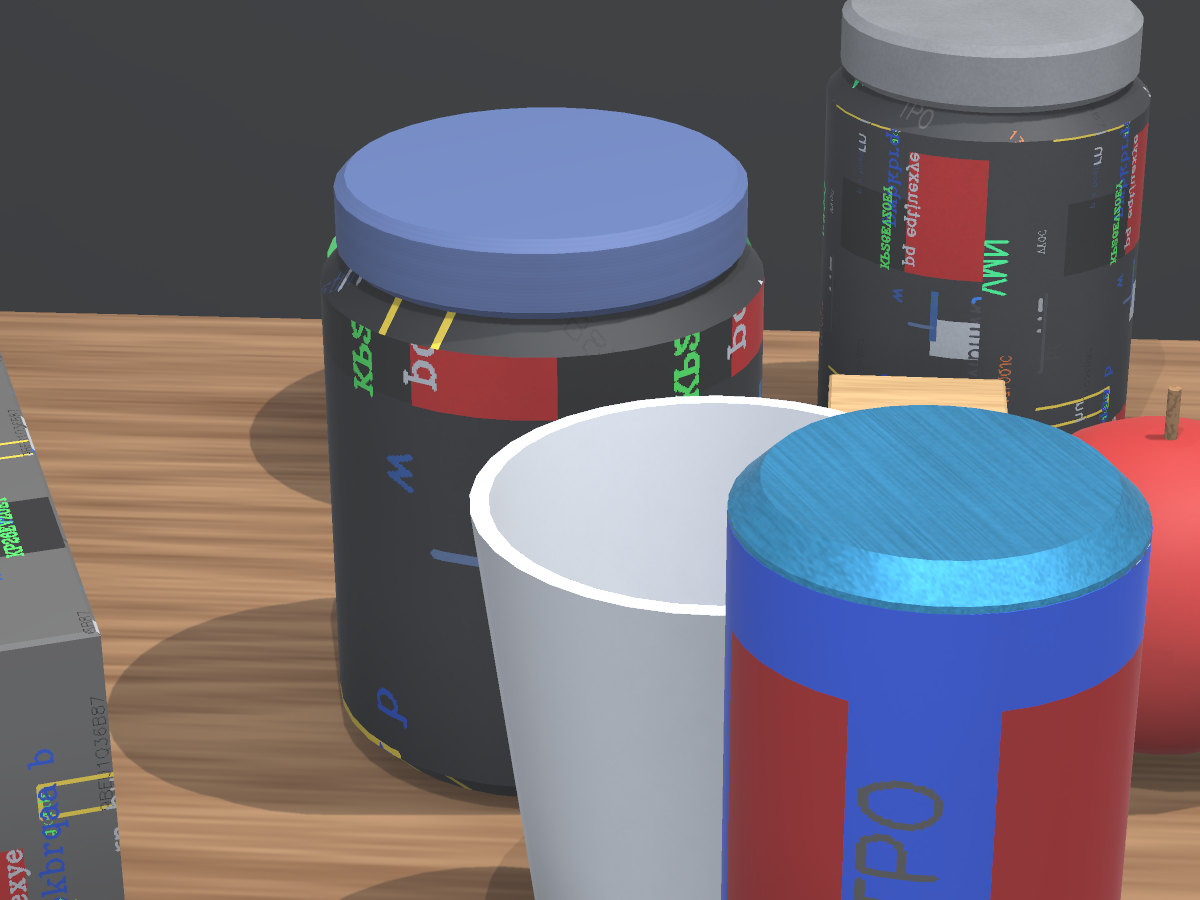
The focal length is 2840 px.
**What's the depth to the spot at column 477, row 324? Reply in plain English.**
Roughly 49.6 cm.

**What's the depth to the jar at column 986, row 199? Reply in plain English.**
Roughly 61.9 cm.

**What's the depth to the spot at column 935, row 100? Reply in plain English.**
Roughly 61.6 cm.

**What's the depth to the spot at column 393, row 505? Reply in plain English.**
Roughly 51.6 cm.

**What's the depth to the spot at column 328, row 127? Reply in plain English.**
Roughly 103.9 cm.

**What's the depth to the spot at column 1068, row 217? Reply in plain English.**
Roughly 62.4 cm.

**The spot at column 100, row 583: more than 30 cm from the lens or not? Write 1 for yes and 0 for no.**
1

